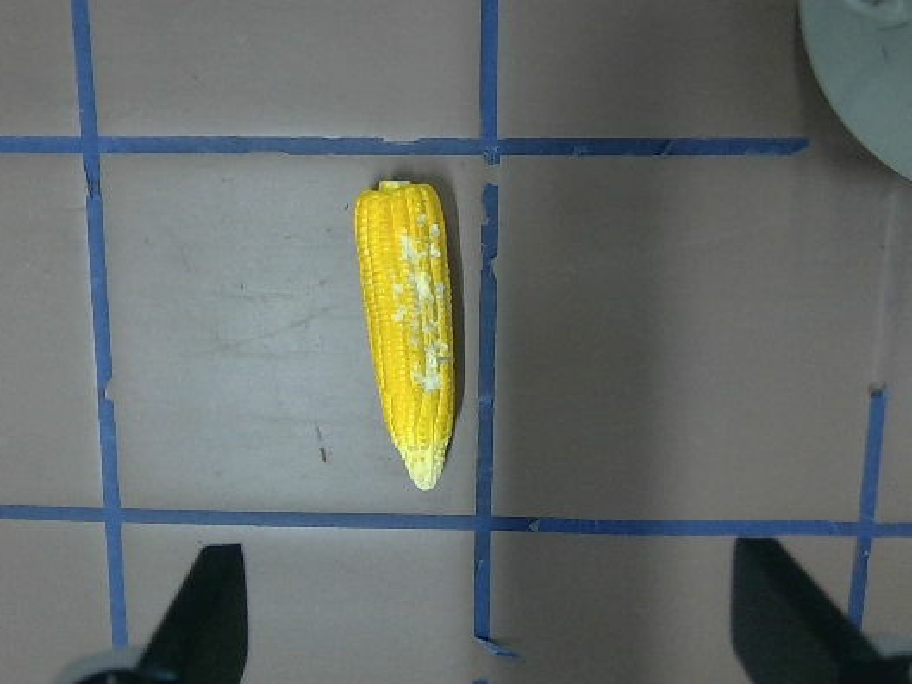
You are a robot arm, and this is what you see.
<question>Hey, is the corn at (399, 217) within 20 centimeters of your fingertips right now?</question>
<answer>No</answer>
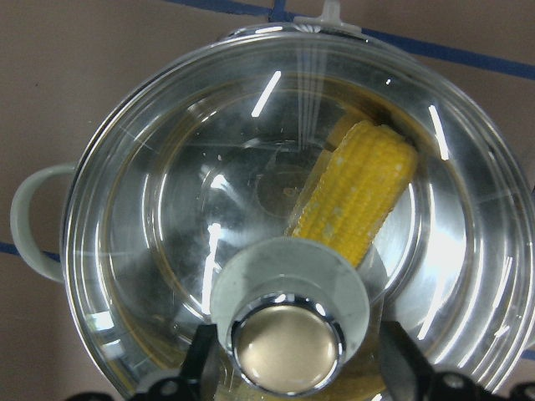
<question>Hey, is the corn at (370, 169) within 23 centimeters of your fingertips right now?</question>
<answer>Yes</answer>
